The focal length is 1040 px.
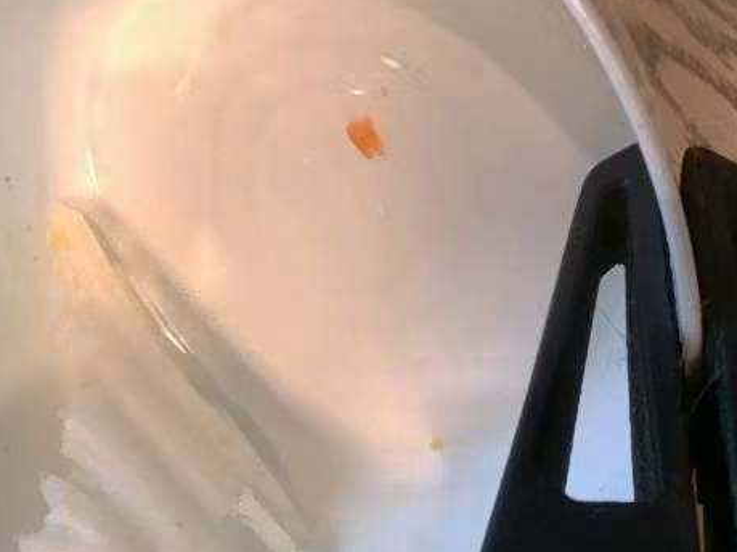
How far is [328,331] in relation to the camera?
190mm

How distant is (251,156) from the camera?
0.597 ft

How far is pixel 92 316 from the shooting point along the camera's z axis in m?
0.19

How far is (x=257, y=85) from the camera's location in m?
0.18

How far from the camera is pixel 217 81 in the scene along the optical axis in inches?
6.99

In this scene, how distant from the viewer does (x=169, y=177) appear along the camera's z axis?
0.19 metres

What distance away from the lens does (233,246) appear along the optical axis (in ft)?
0.62

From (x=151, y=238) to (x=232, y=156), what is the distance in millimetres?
22

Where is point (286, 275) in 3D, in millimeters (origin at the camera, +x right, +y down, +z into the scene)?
(-13, 0, 188)

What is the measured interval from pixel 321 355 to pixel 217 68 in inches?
2.08

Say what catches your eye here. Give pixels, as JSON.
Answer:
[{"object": "tiny orange crumb", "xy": [365, 138]}, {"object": "wet white tissue", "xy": [153, 547]}]

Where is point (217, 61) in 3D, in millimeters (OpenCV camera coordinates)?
(-23, -35, 176)

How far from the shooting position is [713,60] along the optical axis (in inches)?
23.39
